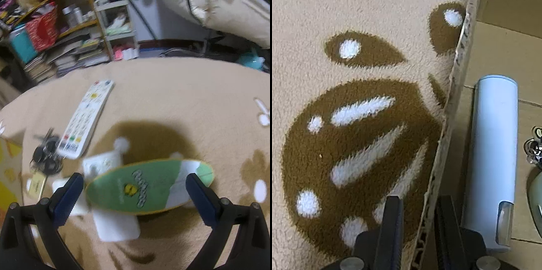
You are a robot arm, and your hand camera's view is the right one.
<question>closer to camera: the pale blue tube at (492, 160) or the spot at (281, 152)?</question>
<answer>Closer: the pale blue tube at (492, 160)</answer>
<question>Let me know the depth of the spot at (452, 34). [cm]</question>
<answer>The spot at (452, 34) sits about 23.1 centimetres away.</answer>
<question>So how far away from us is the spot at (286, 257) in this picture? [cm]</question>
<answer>16.5 centimetres.</answer>
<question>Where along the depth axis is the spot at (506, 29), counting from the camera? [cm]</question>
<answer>It's about 23.5 centimetres away.</answer>
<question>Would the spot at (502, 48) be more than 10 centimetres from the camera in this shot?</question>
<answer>Yes.</answer>
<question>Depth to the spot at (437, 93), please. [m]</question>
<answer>Depth: 0.208 metres.</answer>
